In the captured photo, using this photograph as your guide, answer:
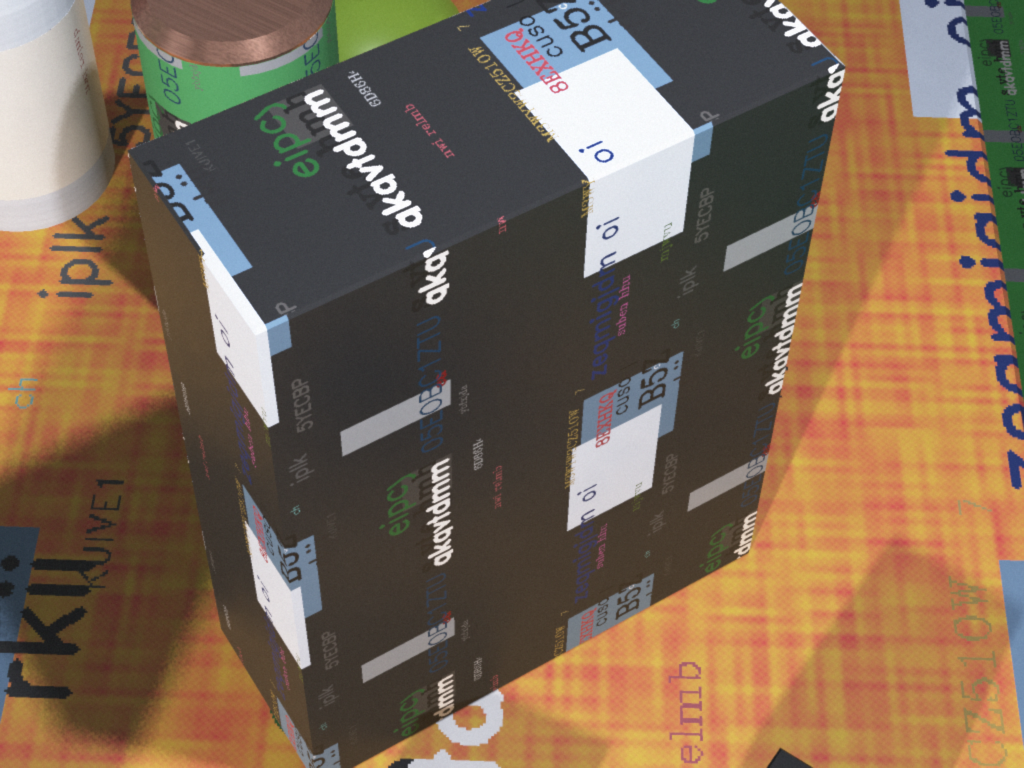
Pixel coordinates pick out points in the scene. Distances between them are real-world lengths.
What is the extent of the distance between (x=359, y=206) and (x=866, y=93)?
337 mm

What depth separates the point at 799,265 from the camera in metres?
0.483

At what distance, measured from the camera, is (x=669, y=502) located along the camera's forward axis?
1.756 ft

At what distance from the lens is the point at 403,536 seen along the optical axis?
472 millimetres

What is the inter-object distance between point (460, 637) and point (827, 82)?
177mm

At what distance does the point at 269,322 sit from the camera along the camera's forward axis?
0.388m

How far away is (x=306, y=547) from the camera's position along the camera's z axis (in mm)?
452

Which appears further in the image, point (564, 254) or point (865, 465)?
point (865, 465)

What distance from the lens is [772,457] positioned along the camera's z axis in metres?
0.608

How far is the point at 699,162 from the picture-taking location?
0.429 metres

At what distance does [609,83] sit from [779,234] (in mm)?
64

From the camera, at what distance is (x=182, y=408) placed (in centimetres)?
48.1

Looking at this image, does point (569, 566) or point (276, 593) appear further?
point (569, 566)

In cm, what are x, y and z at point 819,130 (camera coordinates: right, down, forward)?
(6.7, -5.5, 44.6)

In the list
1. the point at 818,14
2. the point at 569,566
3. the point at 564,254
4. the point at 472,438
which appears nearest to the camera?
the point at 564,254

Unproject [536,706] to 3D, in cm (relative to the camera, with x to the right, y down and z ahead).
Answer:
(0.7, 8.8, 55.7)

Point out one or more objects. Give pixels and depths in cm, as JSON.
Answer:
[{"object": "box", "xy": [483, 339], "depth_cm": 43.1}]

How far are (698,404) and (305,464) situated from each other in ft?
0.389
